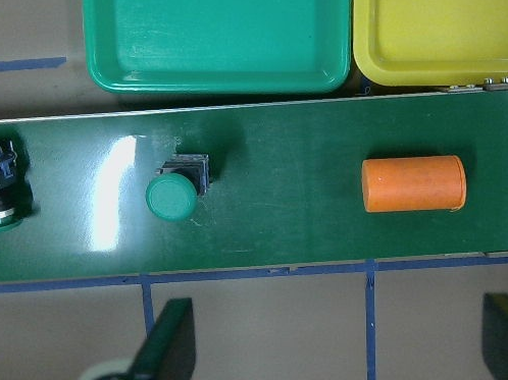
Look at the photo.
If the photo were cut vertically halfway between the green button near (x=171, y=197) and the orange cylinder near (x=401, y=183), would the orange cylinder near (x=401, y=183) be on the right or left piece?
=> Right
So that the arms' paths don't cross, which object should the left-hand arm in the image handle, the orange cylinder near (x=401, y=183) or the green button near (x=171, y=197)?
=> The green button
